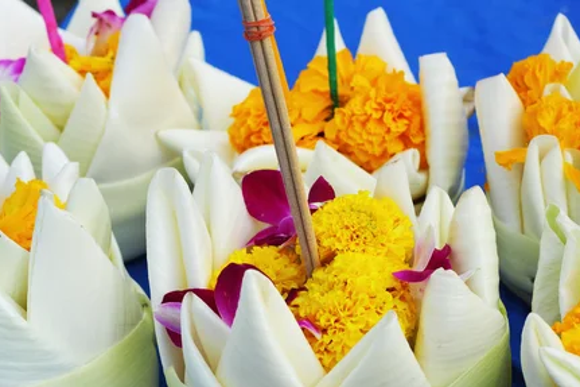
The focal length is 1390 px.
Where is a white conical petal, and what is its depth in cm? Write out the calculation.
Location: (174, 250)
Edge pixels: (174, 169), (182, 379)
Span in the image = √((182 - 174)² + (379 - 169)²) = 210 px
Real span ≈ 8.6 cm
Distance = focal length · real span / span in the image = 1390 · 8.6 / 210 = 56.9 cm
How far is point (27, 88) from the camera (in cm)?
71.3
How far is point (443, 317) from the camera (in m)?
0.53
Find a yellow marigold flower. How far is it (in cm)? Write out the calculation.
Location: (353, 302)
Edge pixels: (299, 318), (404, 269)
Span in the image = √((404 - 299)² + (318 - 269)²) = 116 px
Real span ≈ 4.5 cm
Distance = focal length · real span / span in the image = 1390 · 4.5 / 116 = 53.9 cm
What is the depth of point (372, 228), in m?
0.55
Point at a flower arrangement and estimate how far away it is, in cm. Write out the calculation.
Location: (343, 113)
Edge pixels: (160, 135), (470, 111)
Span in the image = √((470 - 160)² + (135 - 111)²) = 311 px
Real span ≈ 15.2 cm
Distance = focal length · real span / span in the image = 1390 · 15.2 / 311 = 67.9 cm
